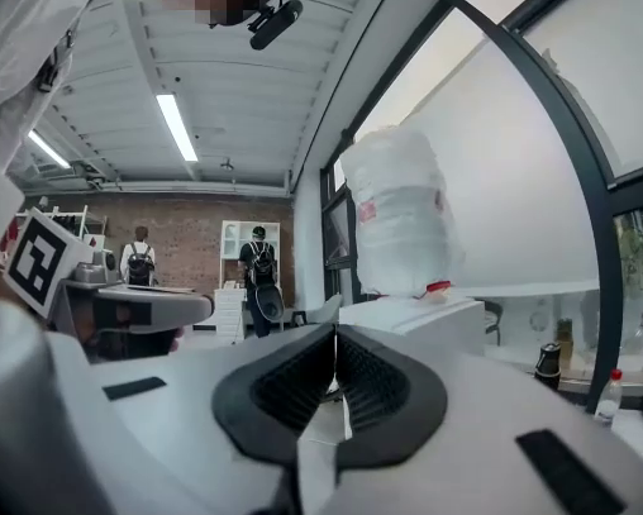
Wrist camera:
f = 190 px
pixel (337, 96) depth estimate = 144 cm
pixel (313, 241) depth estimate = 258 cm
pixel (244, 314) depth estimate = 292 cm
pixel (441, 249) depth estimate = 38 cm
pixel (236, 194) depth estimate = 325 cm
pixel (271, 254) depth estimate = 247 cm
